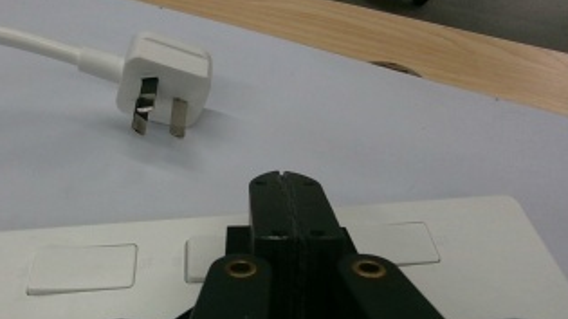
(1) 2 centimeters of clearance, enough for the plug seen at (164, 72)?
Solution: no
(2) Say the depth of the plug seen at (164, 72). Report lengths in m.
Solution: 0.157 meters
